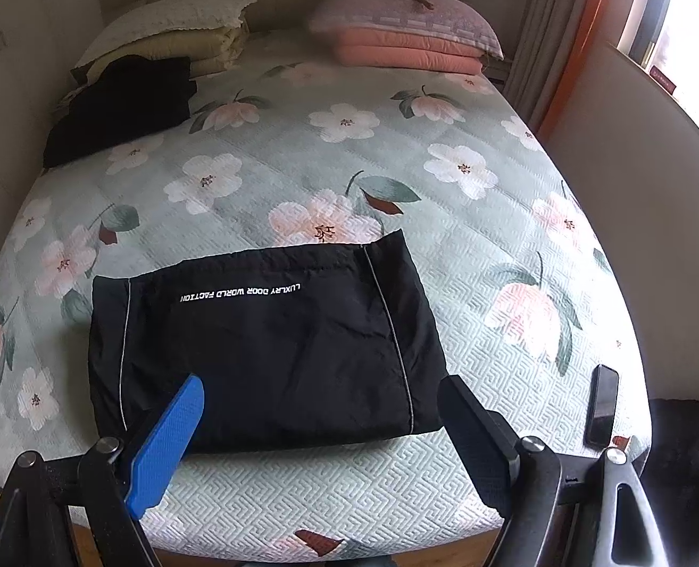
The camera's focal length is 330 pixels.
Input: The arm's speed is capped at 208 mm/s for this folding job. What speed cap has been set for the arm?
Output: 208 mm/s
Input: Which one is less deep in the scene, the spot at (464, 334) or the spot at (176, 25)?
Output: Going with the spot at (464, 334).
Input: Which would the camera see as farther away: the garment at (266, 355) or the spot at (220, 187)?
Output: the spot at (220, 187)
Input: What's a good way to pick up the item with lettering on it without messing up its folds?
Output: Support it from underneath on both sides and lift it slowly, keeping it level.
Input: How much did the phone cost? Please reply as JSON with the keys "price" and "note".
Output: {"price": null, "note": "The price can't be told from a photo."}
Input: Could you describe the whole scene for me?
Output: A bed with a floral cover stands beside a wall with a window, with pillows and folded bedding at its far end. Dark fabric items and a phone lie on the bed, and two gripper arms reach in from the near edge.
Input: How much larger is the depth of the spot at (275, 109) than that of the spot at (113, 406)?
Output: Close to 424 mm.
